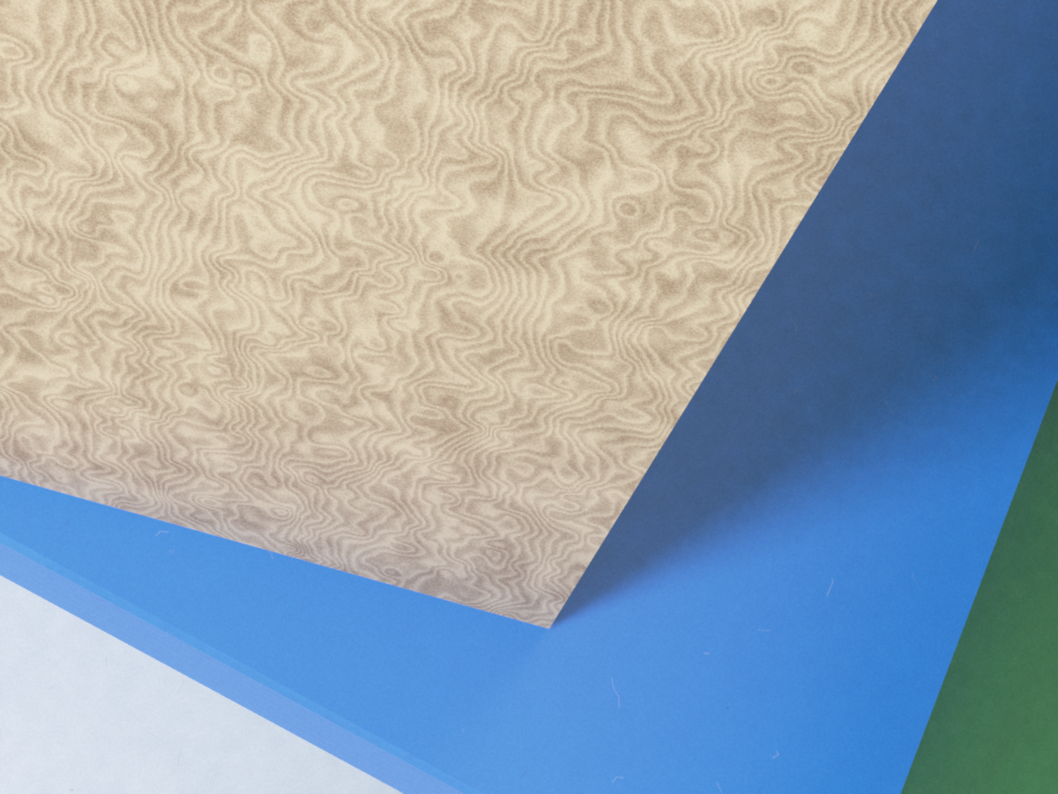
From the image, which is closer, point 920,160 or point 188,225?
point 188,225

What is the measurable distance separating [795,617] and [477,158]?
0.268 meters

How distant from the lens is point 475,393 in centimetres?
53.3

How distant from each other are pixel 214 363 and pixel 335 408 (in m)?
0.034

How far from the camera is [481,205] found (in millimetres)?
463

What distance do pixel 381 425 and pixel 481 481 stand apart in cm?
3.5

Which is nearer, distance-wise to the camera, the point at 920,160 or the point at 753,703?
the point at 753,703

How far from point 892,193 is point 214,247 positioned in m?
0.337

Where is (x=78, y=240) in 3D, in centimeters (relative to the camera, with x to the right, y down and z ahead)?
(-11.1, -3.8, 50.8)

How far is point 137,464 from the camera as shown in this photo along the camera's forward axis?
0.604 meters

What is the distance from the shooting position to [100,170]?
1.576ft

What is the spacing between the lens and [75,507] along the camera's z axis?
2.062 feet

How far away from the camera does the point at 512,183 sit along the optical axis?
45.4cm

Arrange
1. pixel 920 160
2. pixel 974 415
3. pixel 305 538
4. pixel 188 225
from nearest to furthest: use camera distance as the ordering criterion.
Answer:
pixel 188 225
pixel 305 538
pixel 974 415
pixel 920 160

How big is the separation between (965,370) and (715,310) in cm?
27.3

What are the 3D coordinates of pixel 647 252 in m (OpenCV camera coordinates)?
(0.027, -0.033, 0.466)

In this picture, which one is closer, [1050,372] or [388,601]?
[388,601]

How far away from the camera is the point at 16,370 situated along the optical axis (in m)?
0.570

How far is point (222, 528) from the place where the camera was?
2.066 ft

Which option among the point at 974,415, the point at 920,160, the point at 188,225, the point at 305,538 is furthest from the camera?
the point at 920,160

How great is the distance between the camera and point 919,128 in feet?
2.553

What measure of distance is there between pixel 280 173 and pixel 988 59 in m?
0.417

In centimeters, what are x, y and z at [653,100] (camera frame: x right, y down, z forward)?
(2.5, -6.1, 42.1)
